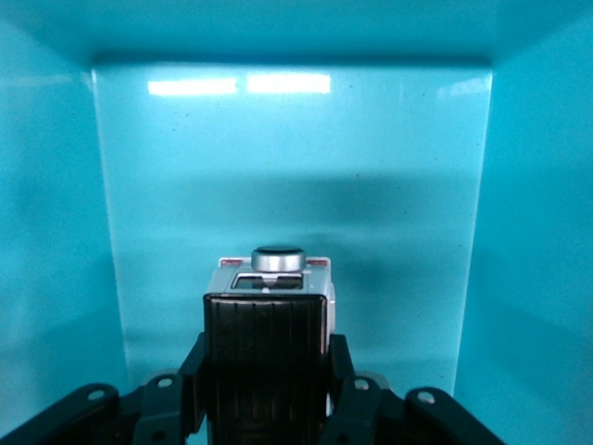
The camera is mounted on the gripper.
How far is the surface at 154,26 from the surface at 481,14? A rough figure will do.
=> Approx. 0.13 m
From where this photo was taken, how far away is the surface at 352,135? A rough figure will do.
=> Approx. 0.20 m
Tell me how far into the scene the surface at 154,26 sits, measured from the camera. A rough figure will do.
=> Approx. 0.15 m
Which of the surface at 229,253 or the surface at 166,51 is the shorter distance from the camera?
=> The surface at 166,51
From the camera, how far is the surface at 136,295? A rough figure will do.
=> Approx. 0.22 m
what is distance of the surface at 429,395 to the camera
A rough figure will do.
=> Approx. 0.11 m
